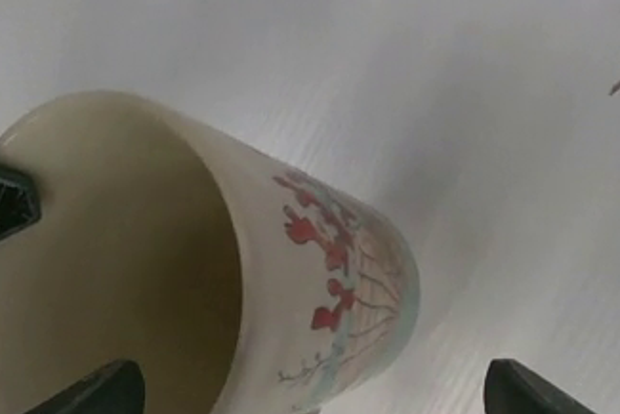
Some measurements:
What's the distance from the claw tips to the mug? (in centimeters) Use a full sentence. The straight-line distance between the gripper tips and the mug is 10.1 cm.
